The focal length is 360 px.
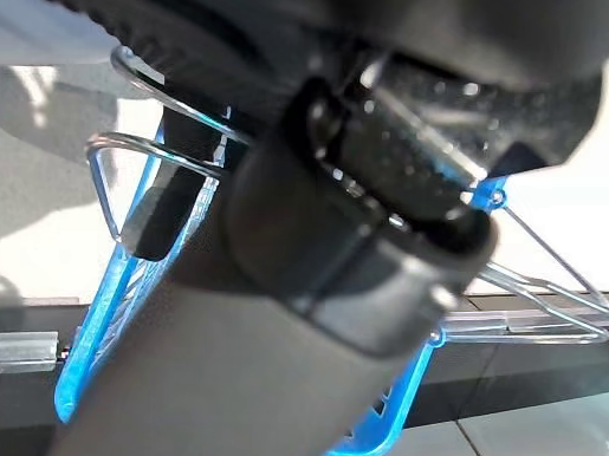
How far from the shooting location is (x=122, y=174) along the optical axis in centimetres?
53.9

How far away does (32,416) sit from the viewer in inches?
20.03

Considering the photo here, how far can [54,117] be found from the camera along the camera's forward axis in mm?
492

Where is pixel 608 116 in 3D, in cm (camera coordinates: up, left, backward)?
(22.6, -61.2, -69.6)

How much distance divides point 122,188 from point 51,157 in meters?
0.09

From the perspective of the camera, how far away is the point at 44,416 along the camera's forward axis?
51.4 centimetres

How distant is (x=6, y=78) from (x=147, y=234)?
49.8 centimetres

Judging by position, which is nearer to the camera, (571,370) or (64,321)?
(64,321)

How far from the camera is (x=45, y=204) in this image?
532mm

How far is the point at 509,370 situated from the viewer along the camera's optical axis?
0.78m

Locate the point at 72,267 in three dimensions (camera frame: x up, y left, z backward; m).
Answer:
(-0.063, 0.361, -0.579)

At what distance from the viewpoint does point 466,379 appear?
0.75 meters

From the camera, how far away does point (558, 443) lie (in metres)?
0.78

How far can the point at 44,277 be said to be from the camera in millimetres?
574

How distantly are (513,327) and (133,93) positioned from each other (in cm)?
80.6

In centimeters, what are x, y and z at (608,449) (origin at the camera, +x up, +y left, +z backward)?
(-53.8, -73.8, -78.1)

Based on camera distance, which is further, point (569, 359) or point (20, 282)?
point (569, 359)

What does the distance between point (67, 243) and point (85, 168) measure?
12.4 centimetres

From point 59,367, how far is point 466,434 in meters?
0.81

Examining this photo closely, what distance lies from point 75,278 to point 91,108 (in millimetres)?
268
